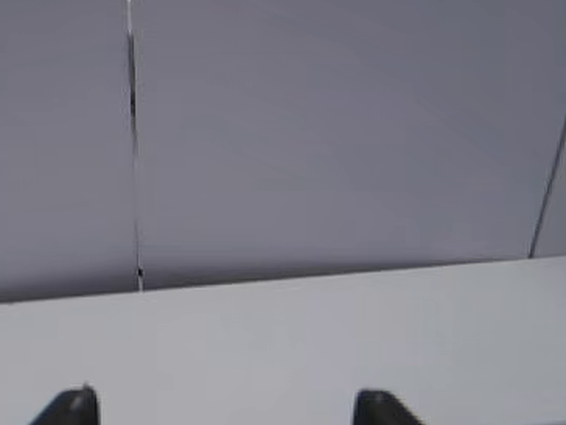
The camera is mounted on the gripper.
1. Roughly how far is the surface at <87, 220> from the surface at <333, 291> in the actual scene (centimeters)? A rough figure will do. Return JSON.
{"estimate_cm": 24}
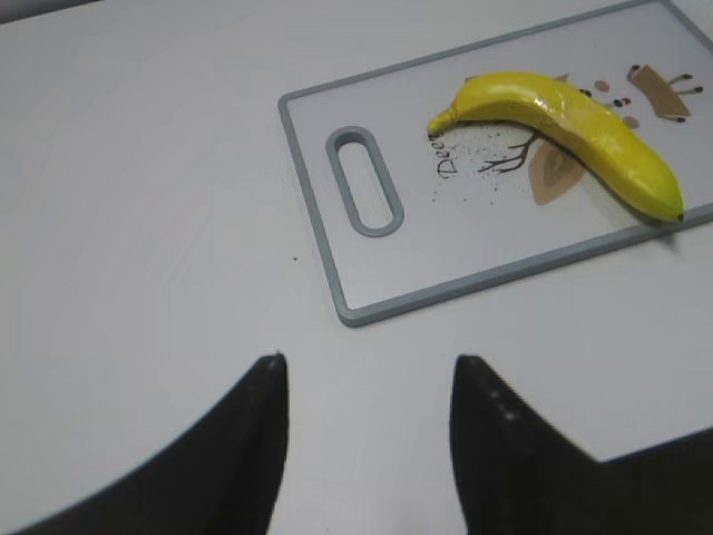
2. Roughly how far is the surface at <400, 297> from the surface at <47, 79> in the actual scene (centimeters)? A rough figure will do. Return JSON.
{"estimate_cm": 41}
